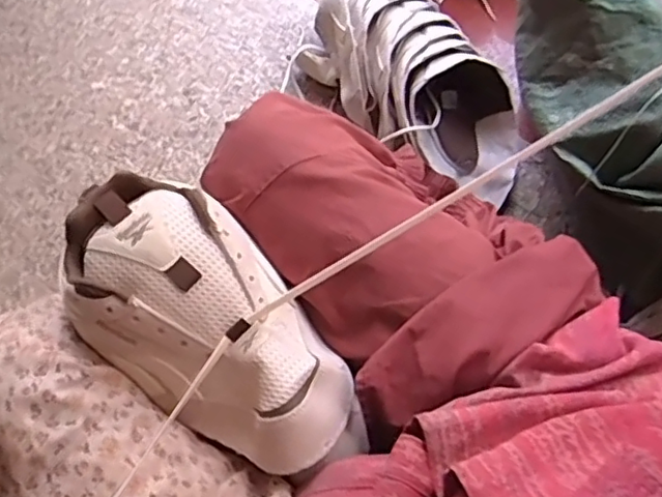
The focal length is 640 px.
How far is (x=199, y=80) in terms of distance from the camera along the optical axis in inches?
40.13

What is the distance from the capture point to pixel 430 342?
400mm

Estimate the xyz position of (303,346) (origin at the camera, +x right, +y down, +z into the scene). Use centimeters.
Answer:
(-1.8, 6.4, 42.2)

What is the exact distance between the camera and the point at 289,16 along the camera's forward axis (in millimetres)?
1061

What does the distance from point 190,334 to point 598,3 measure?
467mm

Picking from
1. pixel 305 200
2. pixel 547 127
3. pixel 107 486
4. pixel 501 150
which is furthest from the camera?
pixel 501 150

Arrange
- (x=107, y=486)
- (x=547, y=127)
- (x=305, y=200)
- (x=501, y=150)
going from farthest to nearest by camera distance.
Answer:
(x=501, y=150) > (x=547, y=127) > (x=305, y=200) > (x=107, y=486)

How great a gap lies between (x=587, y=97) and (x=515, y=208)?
34.7cm

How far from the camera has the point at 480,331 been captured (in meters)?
0.395

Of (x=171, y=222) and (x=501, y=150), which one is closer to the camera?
(x=171, y=222)

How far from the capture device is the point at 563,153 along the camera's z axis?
0.588 m

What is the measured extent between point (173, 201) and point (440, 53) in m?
0.566

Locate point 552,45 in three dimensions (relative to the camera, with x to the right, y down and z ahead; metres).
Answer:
(0.214, -0.197, 0.604)

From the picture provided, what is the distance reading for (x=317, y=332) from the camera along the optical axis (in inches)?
17.57

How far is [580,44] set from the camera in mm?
591

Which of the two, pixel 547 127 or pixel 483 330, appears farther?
pixel 547 127

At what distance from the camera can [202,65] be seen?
1.030 meters

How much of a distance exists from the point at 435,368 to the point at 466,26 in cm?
84.3

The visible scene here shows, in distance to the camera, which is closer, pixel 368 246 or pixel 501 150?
pixel 368 246

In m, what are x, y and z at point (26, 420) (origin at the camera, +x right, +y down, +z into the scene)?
(-0.184, 0.104, 0.391)

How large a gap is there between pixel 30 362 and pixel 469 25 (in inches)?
36.12

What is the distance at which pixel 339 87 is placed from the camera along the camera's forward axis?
97.1 cm

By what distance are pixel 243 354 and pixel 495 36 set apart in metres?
0.865
